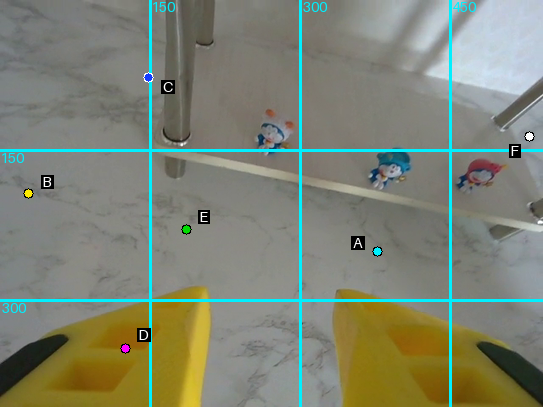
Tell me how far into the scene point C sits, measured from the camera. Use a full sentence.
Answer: Point C has a depth from the camera of 45.4 cm.
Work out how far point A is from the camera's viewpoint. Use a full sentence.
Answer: Measured from the camera, point A is 41.1 cm away.
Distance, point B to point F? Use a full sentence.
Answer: distance from point B to point F is roughly 82.0 cm
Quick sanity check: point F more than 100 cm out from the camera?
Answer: No.
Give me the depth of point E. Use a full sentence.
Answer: By my estimate, point E is 35.9 cm from the camera.
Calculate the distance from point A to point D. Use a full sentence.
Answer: Between point A and point D, the distance is 37.7 cm.
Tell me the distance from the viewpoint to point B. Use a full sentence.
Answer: From the viewpoint of this photo, point B is 33.3 cm away.
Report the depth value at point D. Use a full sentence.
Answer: The camera is separated from point D by 7.3 cm.
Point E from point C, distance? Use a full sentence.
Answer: The Euclidean distance from point E to point C measures 23.5 cm.
